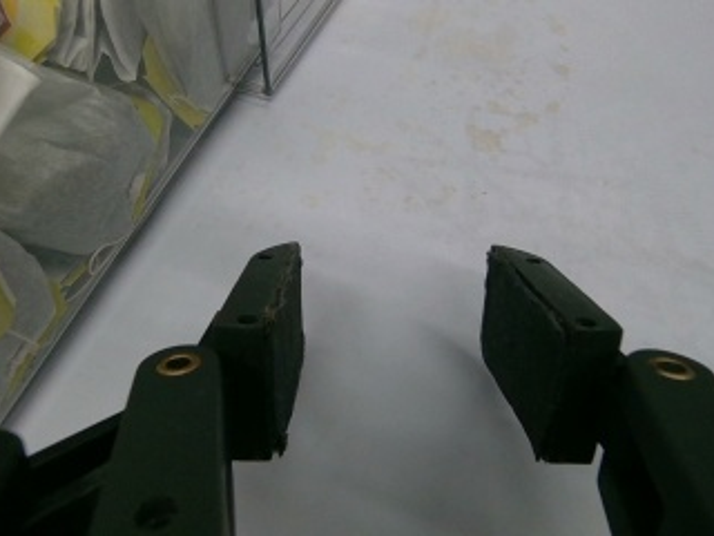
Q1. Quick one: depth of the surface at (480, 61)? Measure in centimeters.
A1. About 17.5 cm from the camera.

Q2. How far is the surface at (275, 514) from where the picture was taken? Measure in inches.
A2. I'd estimate 3.8 in.

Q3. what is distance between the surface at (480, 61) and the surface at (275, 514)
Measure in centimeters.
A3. They're about 15.9 cm apart.

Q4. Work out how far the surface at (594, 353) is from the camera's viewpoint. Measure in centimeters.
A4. Depth: 6.9 cm.

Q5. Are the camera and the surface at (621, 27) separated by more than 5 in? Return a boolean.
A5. true

